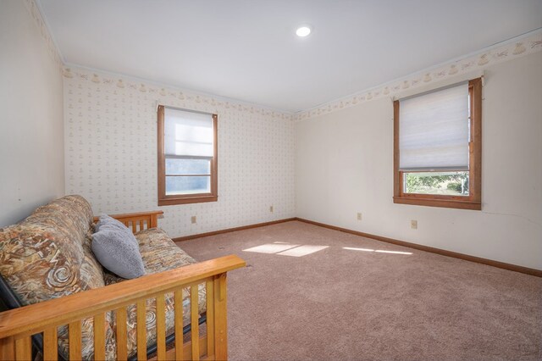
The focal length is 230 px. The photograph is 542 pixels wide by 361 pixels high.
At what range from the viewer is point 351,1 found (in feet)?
5.85

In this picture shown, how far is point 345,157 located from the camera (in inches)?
156

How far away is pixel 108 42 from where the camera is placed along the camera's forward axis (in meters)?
2.33

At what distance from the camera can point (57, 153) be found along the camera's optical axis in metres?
2.36

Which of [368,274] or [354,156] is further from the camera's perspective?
[354,156]

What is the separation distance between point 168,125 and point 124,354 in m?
3.14

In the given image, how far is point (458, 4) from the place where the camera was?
183cm

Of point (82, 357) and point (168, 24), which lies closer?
point (82, 357)

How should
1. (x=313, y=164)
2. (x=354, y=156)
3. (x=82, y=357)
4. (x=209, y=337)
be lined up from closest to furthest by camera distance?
1. (x=82, y=357)
2. (x=209, y=337)
3. (x=354, y=156)
4. (x=313, y=164)

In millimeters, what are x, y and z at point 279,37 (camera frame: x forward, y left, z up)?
(2227, -87, 1393)

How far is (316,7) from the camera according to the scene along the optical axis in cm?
184

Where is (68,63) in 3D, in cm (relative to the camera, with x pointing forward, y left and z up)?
(272, 242, 140)

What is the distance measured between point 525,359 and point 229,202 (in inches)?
141

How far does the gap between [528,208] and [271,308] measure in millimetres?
2748

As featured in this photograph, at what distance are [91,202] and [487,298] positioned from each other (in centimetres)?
427

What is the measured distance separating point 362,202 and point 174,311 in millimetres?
3325

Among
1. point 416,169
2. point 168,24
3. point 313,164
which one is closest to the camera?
point 168,24

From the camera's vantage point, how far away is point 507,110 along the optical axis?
2408 millimetres

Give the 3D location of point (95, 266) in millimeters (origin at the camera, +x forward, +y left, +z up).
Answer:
(1231, 949, -464)

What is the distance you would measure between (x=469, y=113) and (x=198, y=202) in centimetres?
383

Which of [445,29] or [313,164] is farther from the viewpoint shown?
[313,164]

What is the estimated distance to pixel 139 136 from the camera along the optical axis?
10.6ft

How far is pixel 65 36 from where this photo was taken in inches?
87.2
